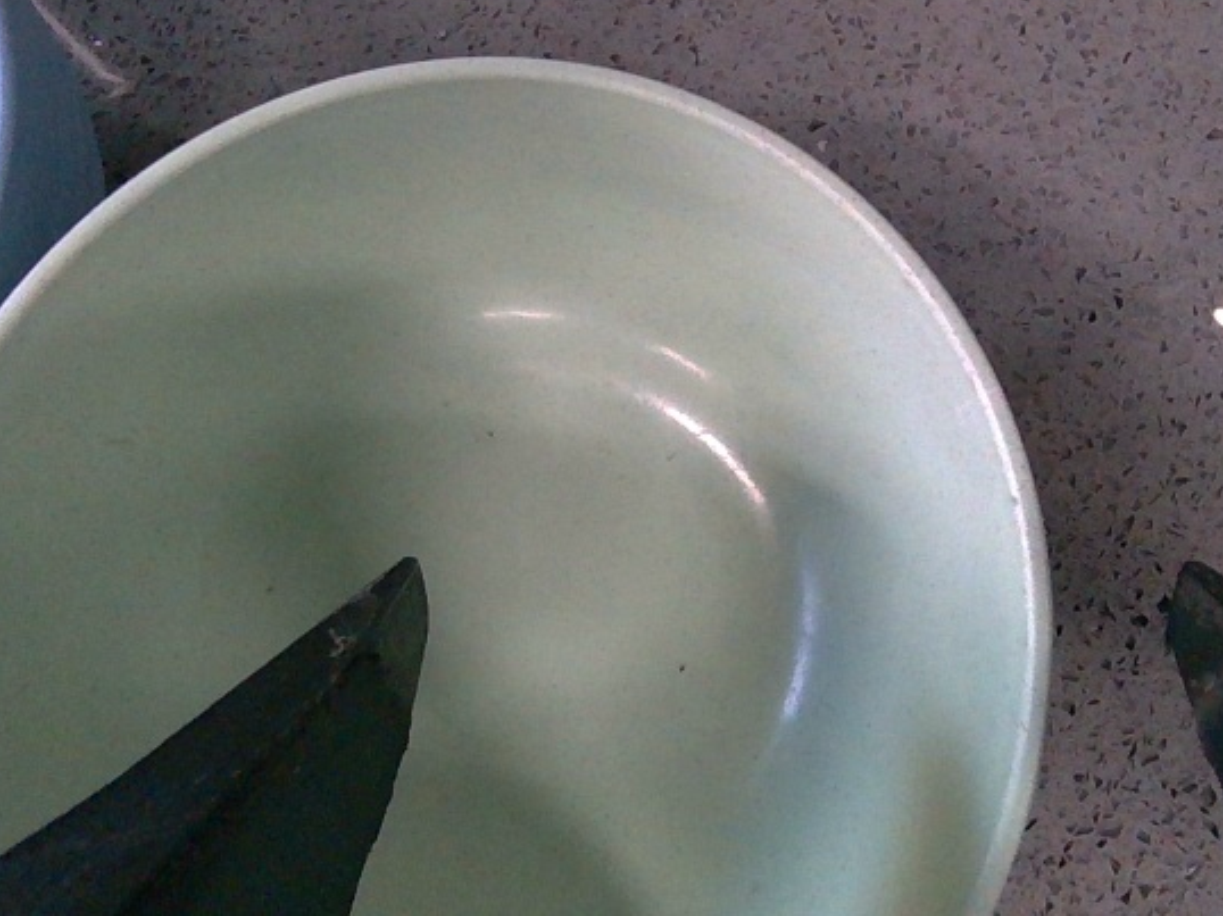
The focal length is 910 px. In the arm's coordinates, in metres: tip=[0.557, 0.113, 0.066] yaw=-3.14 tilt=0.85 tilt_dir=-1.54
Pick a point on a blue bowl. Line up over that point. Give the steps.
Blue bowl: at (37, 164)
Where the gripper would land: (757, 620)
Offset right in the picture: about -0.098 m
Offset up in the picture: about 0.053 m
Picture right, in the arm's axes = (cos(yaw), sin(yaw)) = (cos(-3.14), sin(-3.14)) = (-1.000, -0.002)
Picture up, in the arm's axes = (-sin(yaw), cos(yaw)) = (0.002, -1.000)
Move = offset right * picture right + offset up * picture up = -0.098 * (-1.000, -0.002) + 0.053 * (0.002, -1.000) = (0.098, -0.053) m
New position = tip + move = (0.557, 0.113) + (0.098, -0.053) = (0.655, 0.060) m
Length of the move = sqrt(0.098^2 + (-0.053)^2) = 0.111 m
Lined up to begin with (within 0.02 m)? 0.111 >= 0.02, so no
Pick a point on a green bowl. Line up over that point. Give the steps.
Green bowl: at (533, 326)
Where the gripper would land: (757, 620)
Offset right in the picture: about -0.038 m
Offset up in the picture: about 0.047 m
Picture right, in the arm's axes = (cos(yaw), sin(yaw)) = (cos(-3.14), sin(-3.14)) = (-1.000, -0.002)
Picture up, in the arm's axes = (-sin(yaw), cos(yaw)) = (0.002, -1.000)
Move = offset right * picture right + offset up * picture up = -0.038 * (-1.000, -0.002) + 0.047 * (0.002, -1.000) = (0.038, -0.047) m
New position = tip + move = (0.557, 0.113) + (0.038, -0.047) = (0.595, 0.066) m
Length of the move = sqrt(0.038^2 + (-0.047)^2) = 0.060 m
Lined up to begin with (within 0.02 m)? 0.060 >= 0.02, so no
